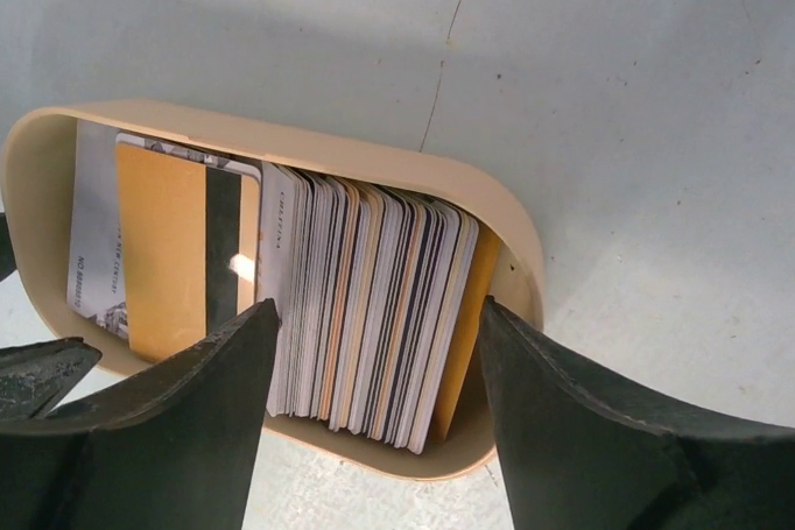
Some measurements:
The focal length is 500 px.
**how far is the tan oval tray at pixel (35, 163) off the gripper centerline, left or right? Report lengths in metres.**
0.121 metres left

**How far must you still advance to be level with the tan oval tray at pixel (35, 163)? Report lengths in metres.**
0.056 metres

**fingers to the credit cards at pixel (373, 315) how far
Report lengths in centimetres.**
0.2 centimetres

